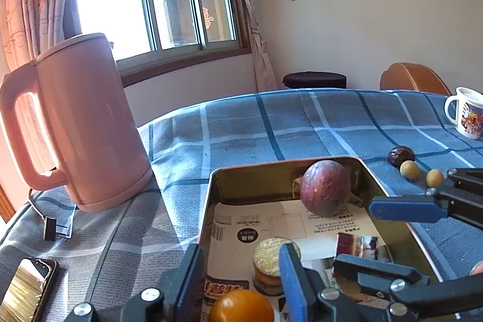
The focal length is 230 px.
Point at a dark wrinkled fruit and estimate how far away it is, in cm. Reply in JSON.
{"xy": [398, 155], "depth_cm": 25.1}
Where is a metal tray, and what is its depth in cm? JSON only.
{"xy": [260, 183], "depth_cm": 23.7}
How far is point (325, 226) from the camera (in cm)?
20.5
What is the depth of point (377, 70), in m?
1.879
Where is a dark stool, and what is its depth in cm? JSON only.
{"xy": [298, 79], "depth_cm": 185.9}
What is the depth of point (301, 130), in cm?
36.7
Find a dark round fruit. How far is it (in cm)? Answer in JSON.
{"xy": [326, 181], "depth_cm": 18.9}
